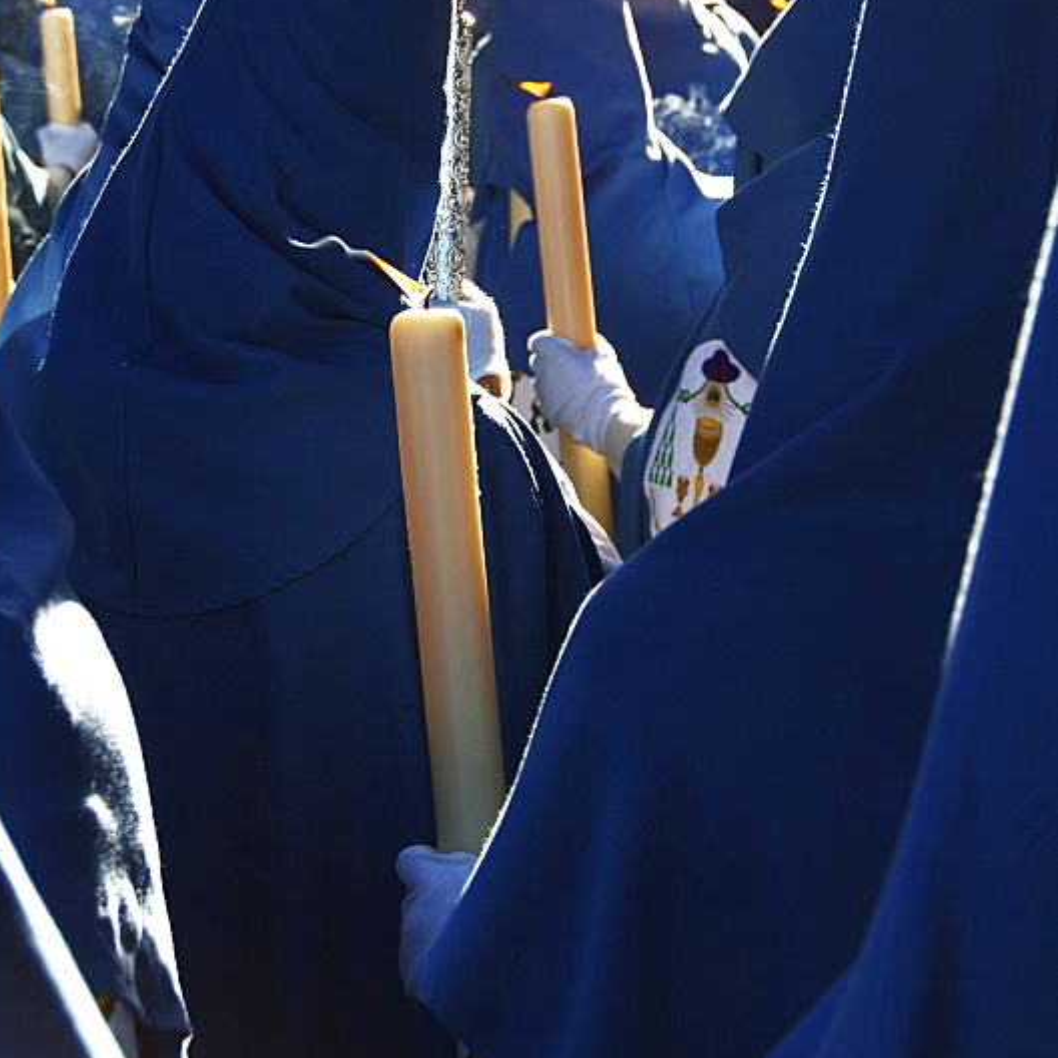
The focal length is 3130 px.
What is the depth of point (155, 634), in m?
2.259
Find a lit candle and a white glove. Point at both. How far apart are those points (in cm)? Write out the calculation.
Lit candle: pixel (447, 576), depth ≈ 196.6 cm
White glove: pixel (427, 902), depth ≈ 198.2 cm
Offset in the image plane ≈ 20.8 cm
Depth offset = 198.2 − 196.6 = 1.6 cm
Straight-line distance = √(offset in the image plane² + depth offset²) = √(20.8² + 1.6²) = 20.9 cm
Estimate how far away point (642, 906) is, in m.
1.714
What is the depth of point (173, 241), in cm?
224.5
